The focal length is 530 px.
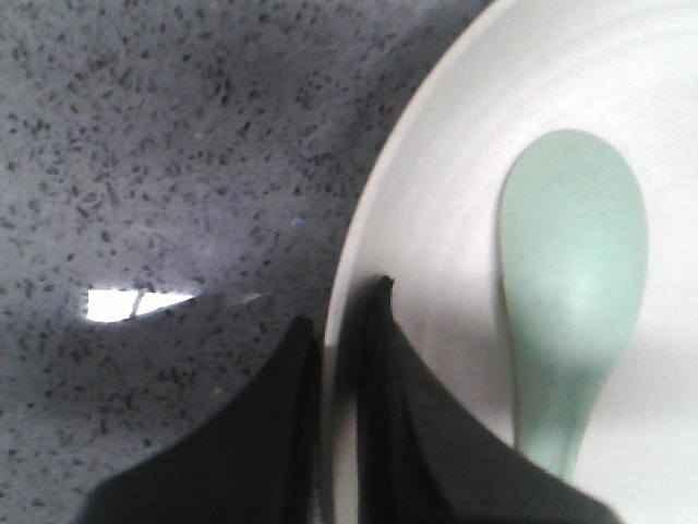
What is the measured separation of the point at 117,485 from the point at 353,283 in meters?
0.071

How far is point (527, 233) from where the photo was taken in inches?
5.68

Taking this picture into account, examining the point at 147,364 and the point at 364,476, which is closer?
the point at 364,476

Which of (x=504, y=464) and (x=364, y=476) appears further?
(x=364, y=476)

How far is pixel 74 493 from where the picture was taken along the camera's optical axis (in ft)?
0.427

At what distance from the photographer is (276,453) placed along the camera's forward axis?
6.8 cm

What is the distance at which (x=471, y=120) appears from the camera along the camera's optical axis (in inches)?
5.34

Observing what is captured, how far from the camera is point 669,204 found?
0.494ft

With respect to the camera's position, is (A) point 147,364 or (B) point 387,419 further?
(A) point 147,364

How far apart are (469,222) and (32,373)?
0.114m

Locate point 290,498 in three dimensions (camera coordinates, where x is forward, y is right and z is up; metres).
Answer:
(0.073, -0.008, -0.035)

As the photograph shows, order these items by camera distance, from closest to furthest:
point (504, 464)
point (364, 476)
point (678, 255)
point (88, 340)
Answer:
point (504, 464) < point (364, 476) < point (88, 340) < point (678, 255)

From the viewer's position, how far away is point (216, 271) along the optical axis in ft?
0.433

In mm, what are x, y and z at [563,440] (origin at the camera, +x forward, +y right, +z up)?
(148, 58, -55)

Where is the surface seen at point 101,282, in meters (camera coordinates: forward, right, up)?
(0.129, -0.059, -0.011)

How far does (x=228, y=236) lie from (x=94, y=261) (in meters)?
0.032

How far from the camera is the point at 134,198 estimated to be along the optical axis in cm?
12.9

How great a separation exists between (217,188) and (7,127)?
4.9cm

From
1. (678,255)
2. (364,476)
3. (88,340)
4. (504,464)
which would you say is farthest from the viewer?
(678,255)

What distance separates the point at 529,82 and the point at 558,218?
0.121ft

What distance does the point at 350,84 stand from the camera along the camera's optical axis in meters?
0.134

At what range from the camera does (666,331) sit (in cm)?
15.2
